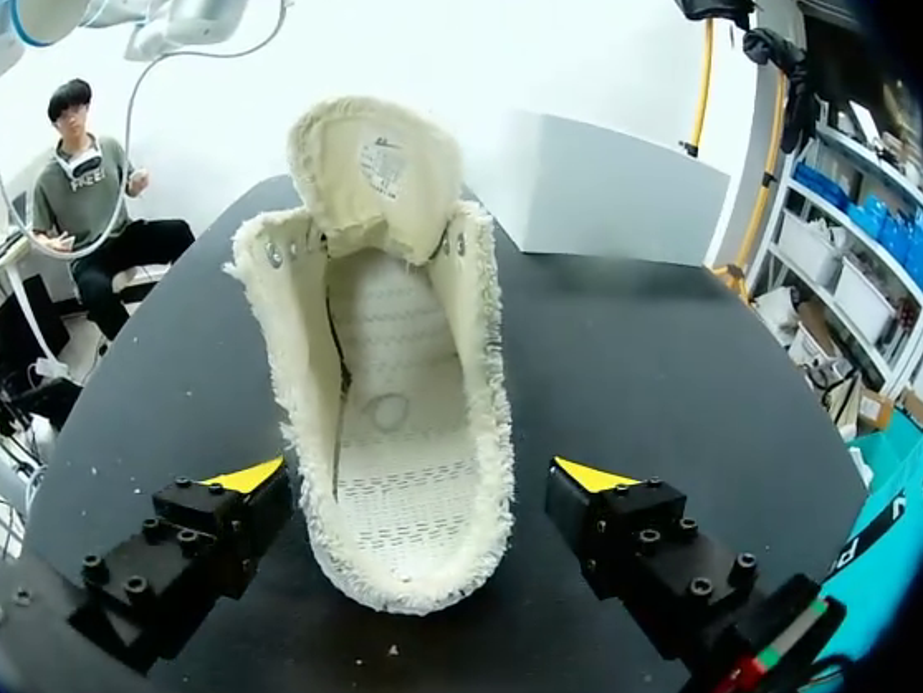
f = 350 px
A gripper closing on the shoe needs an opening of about 80 mm.
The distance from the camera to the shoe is 175 mm.
